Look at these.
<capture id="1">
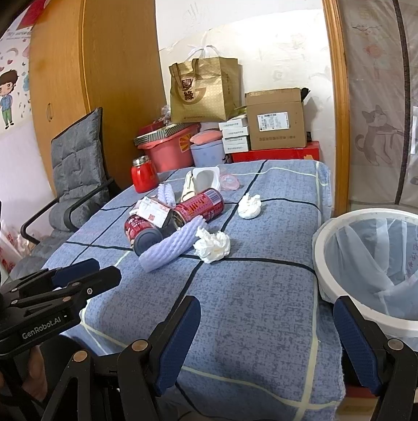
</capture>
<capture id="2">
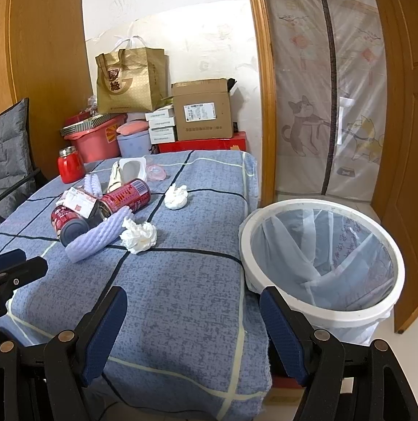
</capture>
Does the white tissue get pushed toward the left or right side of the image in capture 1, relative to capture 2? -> right
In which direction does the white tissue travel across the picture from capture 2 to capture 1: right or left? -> right
